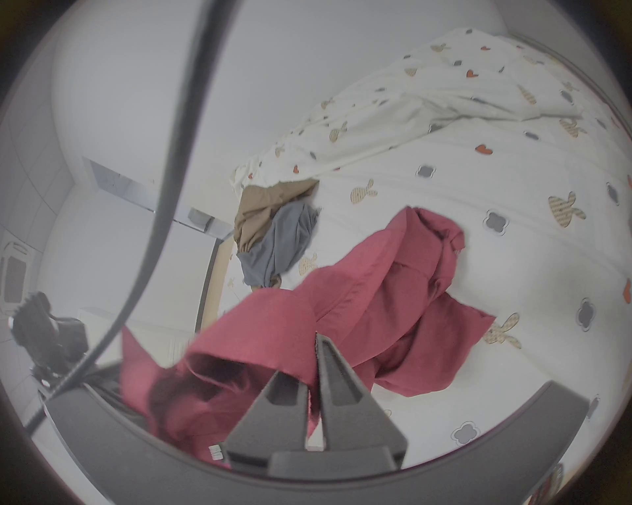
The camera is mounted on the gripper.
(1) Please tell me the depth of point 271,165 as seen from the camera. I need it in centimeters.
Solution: ~85.0 cm
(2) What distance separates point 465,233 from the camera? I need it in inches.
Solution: ~9.5 in
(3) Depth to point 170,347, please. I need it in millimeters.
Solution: ~1597 mm
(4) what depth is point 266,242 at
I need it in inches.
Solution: ~20.2 in
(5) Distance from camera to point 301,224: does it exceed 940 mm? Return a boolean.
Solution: False
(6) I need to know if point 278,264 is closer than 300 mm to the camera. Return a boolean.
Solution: False
